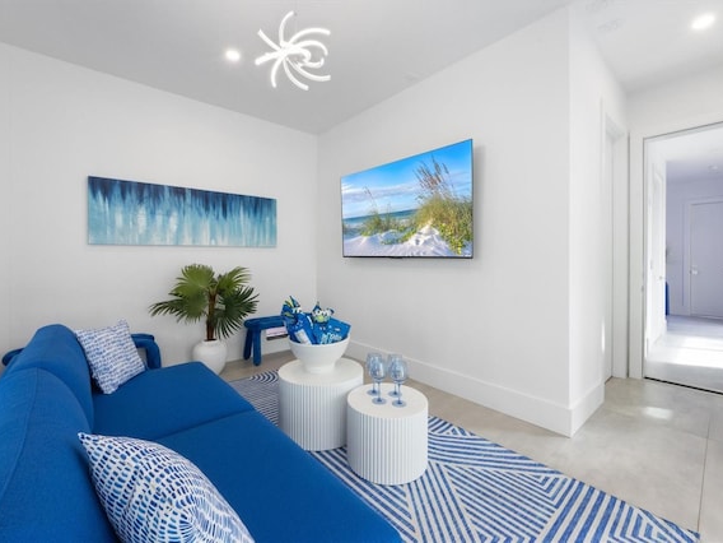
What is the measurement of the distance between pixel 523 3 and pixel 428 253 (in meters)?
1.84

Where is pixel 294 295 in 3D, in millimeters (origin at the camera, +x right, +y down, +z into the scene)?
(-855, 303, 4316)

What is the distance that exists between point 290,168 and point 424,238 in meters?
2.16

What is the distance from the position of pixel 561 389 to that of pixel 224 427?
6.98 feet

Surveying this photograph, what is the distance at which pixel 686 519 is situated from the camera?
4.98ft

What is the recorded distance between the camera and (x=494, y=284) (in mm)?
2656

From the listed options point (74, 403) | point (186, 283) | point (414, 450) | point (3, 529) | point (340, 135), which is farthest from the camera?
point (340, 135)

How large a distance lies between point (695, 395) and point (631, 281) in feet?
3.45

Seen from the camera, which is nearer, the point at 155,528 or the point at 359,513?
the point at 155,528

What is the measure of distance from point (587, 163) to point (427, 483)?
238cm

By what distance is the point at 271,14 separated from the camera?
2292 mm

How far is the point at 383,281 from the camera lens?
11.8ft

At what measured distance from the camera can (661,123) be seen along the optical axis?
3046 mm

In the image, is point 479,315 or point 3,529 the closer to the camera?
point 3,529

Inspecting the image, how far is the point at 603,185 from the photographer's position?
2842 mm

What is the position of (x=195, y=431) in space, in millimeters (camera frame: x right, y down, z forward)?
(-740, 712, 1503)

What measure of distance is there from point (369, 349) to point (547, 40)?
3098 mm

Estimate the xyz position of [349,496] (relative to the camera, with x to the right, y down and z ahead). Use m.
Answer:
(-0.04, 0.73, 1.09)

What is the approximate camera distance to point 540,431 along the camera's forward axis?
90.8 inches

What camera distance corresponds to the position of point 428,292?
3.15 metres

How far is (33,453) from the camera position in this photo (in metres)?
0.74

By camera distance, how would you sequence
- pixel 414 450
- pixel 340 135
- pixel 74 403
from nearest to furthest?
1. pixel 74 403
2. pixel 414 450
3. pixel 340 135

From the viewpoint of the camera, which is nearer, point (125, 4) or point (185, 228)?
point (125, 4)
